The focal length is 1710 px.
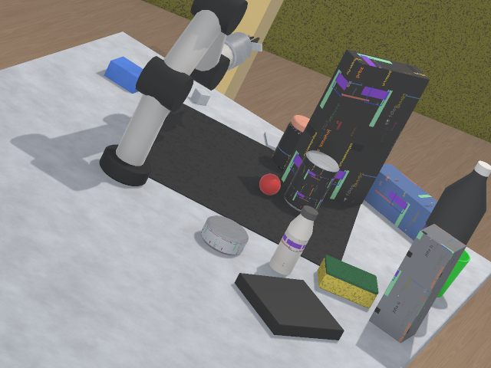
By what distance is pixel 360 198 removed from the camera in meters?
3.603

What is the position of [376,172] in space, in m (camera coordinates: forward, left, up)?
(3.579, -0.273, 0.025)

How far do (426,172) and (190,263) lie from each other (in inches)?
137.13

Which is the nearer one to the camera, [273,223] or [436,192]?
[273,223]

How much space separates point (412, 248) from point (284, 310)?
27.5cm

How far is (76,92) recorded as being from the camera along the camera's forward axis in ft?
11.359

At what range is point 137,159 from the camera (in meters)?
3.183

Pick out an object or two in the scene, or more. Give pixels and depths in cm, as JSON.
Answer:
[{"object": "sponge", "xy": [347, 281], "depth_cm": 316.9}, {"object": "can", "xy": [224, 235], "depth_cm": 310.6}]

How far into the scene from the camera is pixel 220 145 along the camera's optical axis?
355.2cm

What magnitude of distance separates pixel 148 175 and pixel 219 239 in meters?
0.202

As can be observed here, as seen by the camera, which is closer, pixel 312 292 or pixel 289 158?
pixel 312 292

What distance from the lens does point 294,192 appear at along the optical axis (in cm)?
342.9

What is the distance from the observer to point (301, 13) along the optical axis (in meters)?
6.743

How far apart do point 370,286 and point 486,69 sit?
385.3 centimetres

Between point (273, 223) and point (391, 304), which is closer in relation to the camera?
point (391, 304)

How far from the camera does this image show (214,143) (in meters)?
3.545

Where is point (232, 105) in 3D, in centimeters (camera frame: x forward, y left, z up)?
(378.7, 2.8, 17.4)

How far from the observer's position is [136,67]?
3620mm
